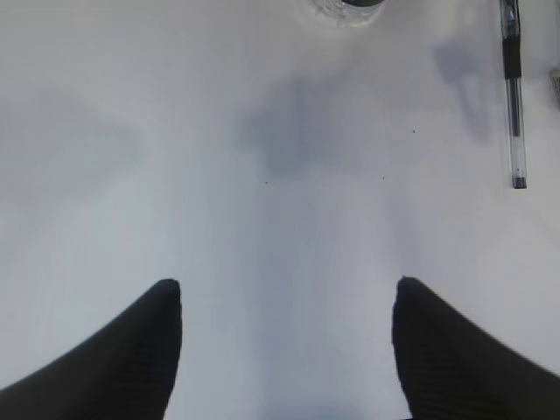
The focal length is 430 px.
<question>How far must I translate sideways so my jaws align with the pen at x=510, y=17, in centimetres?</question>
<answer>About 16.7 centimetres right, I think.</answer>
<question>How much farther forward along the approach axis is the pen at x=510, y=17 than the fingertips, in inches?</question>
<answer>9.8 inches in the pointing direction.</answer>
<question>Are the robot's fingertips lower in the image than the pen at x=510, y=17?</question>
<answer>Yes.</answer>
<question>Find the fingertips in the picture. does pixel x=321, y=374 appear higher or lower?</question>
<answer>Pixel x=321, y=374 is lower in the picture.</answer>
